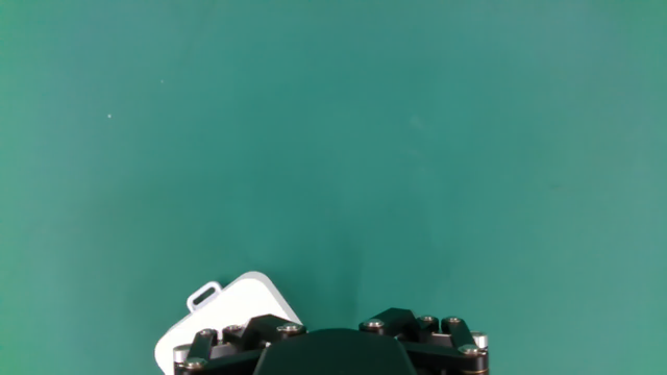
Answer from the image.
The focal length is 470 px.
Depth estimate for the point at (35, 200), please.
0.282 metres
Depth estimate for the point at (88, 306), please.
0.284 metres
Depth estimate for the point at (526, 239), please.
0.296 metres
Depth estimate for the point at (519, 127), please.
0.295 metres
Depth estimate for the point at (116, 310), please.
0.285 metres
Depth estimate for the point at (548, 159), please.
0.296 metres
